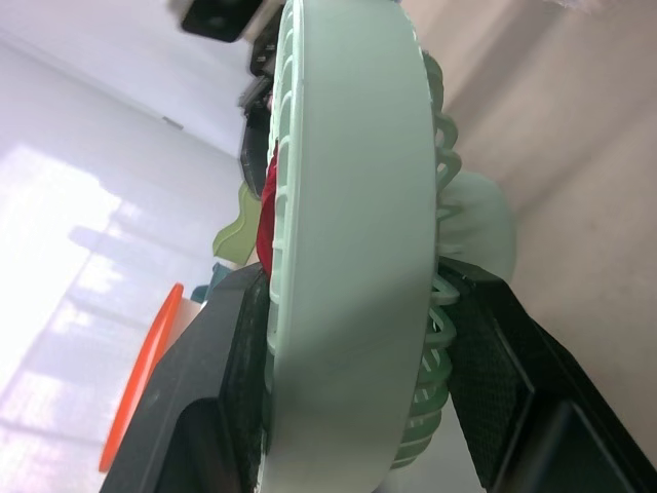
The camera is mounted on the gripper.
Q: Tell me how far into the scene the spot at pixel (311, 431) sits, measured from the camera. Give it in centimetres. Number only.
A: 6.6
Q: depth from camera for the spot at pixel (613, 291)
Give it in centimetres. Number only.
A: 16.4
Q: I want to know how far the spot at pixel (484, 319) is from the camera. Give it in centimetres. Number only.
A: 6.6
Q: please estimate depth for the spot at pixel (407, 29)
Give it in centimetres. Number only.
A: 7.3
